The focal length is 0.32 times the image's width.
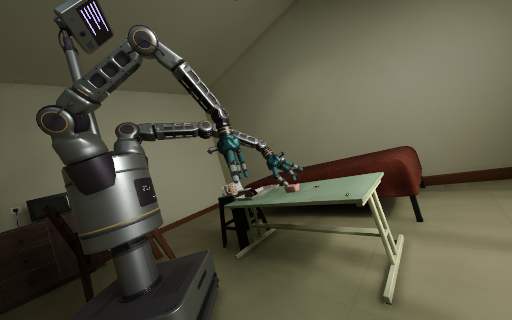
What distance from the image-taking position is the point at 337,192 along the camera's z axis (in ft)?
3.246

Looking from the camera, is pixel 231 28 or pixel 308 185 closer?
pixel 308 185

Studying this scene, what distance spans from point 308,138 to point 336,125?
44.0 centimetres

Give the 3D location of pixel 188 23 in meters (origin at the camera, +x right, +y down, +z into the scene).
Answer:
(-0.866, -1.752, 2.329)

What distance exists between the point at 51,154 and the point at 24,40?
140.6cm

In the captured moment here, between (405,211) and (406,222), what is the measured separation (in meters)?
0.209

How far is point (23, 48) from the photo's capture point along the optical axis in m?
2.024

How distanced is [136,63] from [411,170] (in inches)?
71.29

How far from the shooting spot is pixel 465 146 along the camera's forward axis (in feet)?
5.488

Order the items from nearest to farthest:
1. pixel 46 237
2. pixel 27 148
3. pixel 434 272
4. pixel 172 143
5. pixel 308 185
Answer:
pixel 434 272, pixel 308 185, pixel 46 237, pixel 27 148, pixel 172 143

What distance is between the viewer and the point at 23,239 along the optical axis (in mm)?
1995

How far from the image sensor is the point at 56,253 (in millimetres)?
2132

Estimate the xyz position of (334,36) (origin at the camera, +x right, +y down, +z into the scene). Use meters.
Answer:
(0.963, -1.515, 2.226)

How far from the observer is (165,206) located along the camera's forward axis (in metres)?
3.400

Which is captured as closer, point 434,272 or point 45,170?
point 434,272

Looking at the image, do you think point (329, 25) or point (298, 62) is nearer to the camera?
point (329, 25)

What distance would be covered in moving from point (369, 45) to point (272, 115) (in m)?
1.541

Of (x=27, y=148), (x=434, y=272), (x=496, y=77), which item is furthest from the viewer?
(x=27, y=148)

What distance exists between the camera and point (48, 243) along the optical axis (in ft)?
6.913

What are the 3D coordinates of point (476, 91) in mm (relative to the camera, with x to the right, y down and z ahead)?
(1907, -592, 1569)

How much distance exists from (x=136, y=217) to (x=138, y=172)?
0.223 m

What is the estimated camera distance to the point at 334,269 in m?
1.080

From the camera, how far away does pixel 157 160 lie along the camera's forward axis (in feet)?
11.400
